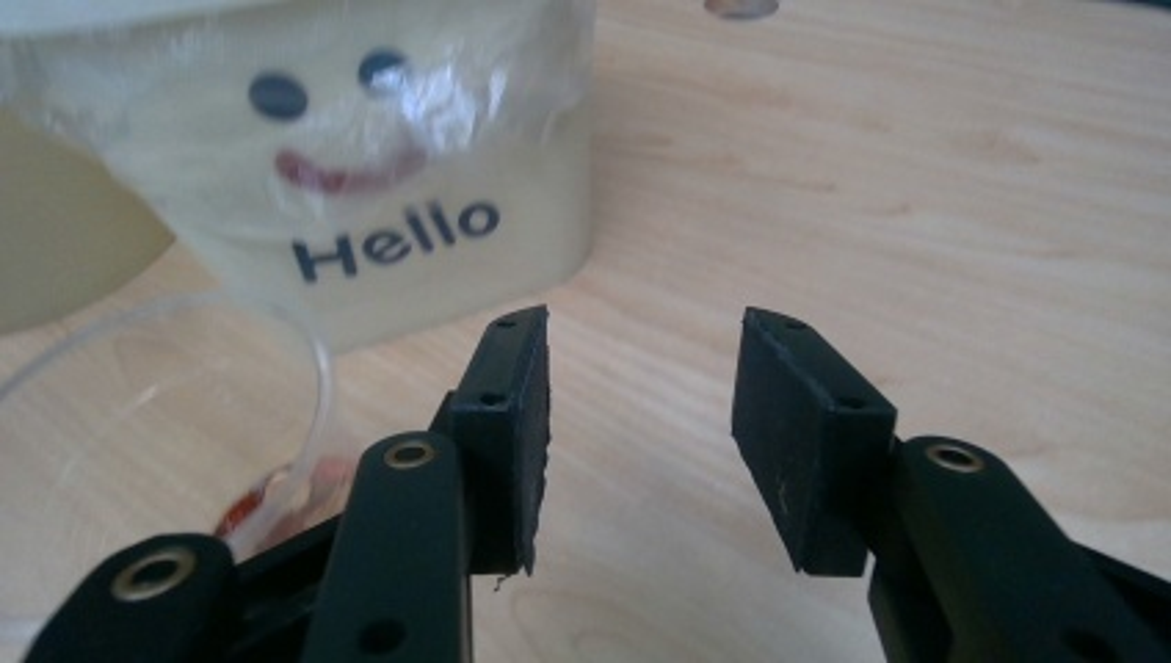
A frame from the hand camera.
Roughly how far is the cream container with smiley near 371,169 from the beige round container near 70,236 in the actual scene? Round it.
18 cm.

